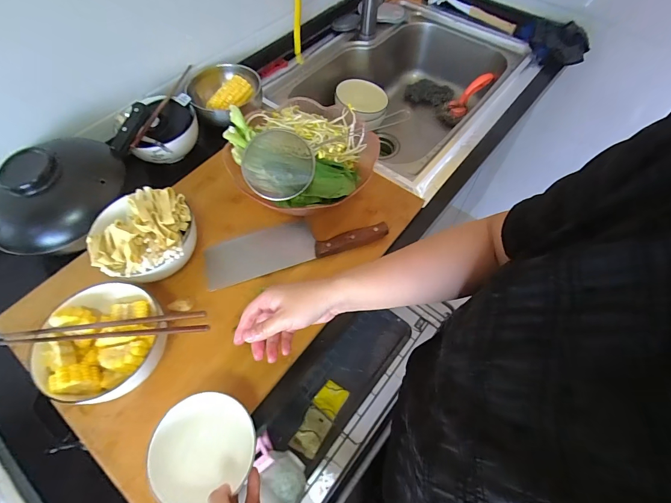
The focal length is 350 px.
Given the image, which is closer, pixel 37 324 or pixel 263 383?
pixel 263 383

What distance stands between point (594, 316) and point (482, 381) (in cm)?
7.5

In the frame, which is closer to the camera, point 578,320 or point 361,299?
point 578,320

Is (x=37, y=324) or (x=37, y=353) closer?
(x=37, y=353)

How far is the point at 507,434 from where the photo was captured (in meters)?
0.195

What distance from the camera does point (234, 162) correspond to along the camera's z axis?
55.3 cm

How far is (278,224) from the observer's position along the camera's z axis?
1.963 feet

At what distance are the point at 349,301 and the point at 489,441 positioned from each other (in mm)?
207

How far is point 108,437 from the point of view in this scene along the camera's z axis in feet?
1.436

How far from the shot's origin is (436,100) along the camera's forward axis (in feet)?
3.387

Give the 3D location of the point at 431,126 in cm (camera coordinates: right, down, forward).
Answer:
(29.0, -37.9, 105.1)

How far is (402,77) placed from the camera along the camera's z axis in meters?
1.027

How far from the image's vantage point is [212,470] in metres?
0.394

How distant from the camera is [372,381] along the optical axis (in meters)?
0.774

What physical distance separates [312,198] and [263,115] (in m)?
0.187

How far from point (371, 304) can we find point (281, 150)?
30.0cm

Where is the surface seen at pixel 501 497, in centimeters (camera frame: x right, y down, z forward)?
(8.3, 12.3, 17.5)

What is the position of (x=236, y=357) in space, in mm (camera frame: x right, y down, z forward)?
(-140, 150, 492)

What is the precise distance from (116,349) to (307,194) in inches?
13.11

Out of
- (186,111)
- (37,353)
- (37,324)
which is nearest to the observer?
(37,353)

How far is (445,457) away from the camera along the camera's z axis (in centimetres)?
22.2

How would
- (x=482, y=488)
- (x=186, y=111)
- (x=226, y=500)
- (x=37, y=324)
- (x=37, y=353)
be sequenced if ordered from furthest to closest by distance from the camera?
(x=186, y=111), (x=37, y=324), (x=37, y=353), (x=226, y=500), (x=482, y=488)

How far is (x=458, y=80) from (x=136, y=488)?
117.2 centimetres
